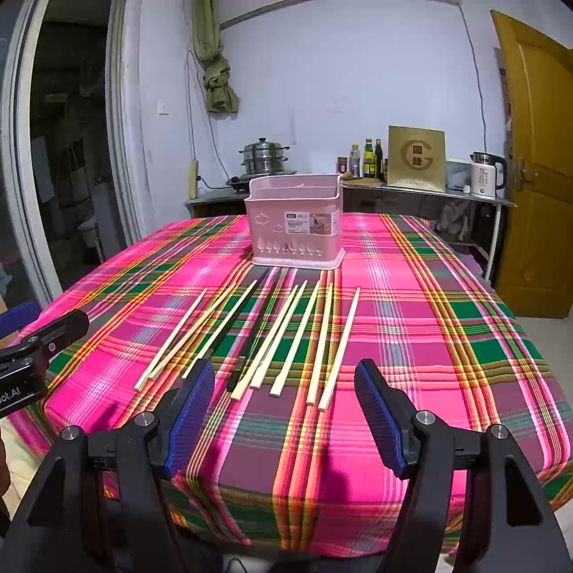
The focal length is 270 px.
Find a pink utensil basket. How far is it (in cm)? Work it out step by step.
Position in the image: (292, 211)
Opposite edges: (249, 224), (340, 221)
Size in pixels = √((340 - 249)² + (224 - 221)²) = 91 px
Physical size ≈ 14.1 cm
Depth = focal length · physical size / size in pixels = 270 · 14.1 / 91 = 41.8 cm
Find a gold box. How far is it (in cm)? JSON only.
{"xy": [415, 150], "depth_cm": 102.0}
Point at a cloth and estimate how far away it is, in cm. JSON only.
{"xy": [278, 472], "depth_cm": 14.8}
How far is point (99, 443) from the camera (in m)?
0.062
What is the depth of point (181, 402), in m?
0.083
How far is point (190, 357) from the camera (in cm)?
25.5
